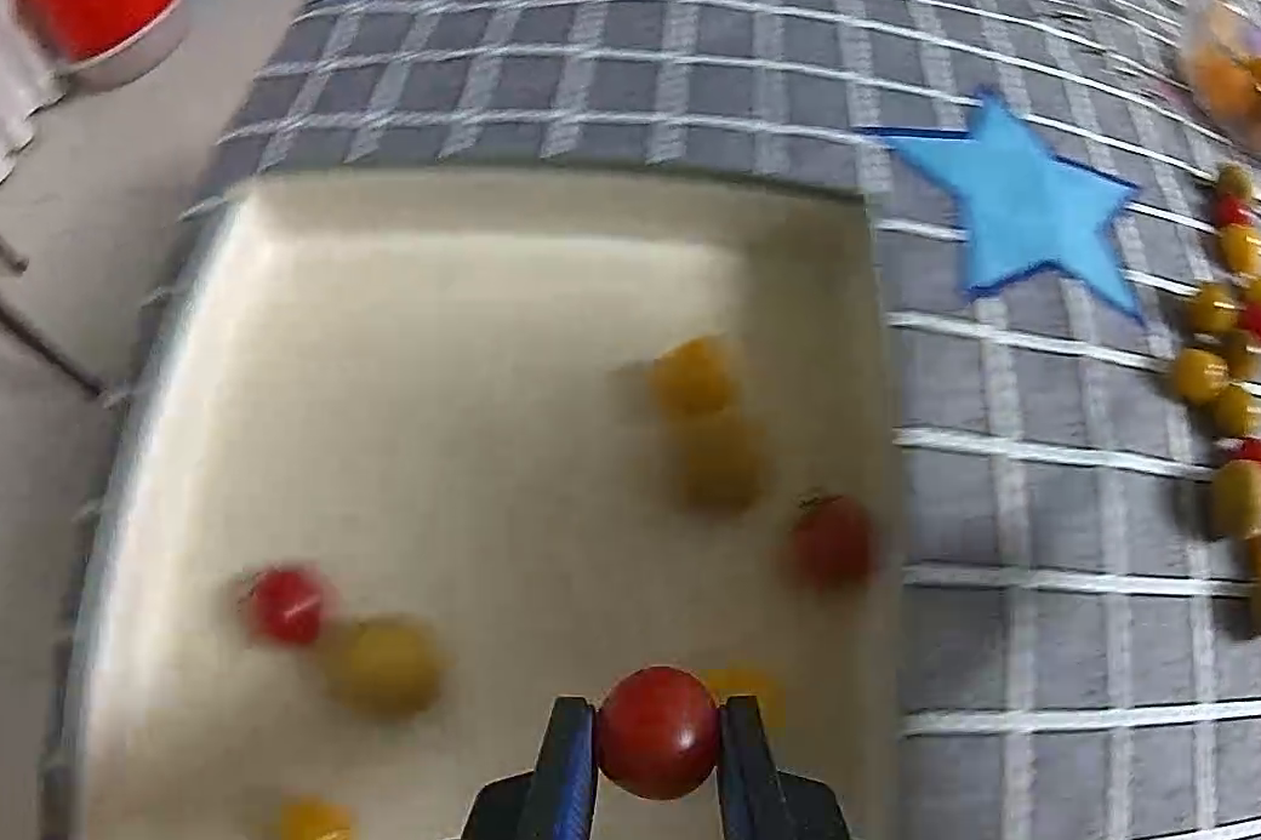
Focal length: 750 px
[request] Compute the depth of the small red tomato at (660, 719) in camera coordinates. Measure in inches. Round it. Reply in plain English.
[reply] Looking through the camera, the small red tomato at (660, 719) is about 4 in away.
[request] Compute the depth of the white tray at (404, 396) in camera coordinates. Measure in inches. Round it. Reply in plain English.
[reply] Looking through the camera, the white tray at (404, 396) is about 8 in away.
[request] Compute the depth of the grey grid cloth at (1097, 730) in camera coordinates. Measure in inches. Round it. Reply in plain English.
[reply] Looking through the camera, the grey grid cloth at (1097, 730) is about 7 in away.
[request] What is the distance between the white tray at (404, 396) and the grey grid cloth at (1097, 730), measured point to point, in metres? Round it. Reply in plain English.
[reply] Going straight from the white tray at (404, 396) to the grey grid cloth at (1097, 730) covers 0.23 m.
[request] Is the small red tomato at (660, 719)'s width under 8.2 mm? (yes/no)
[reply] No
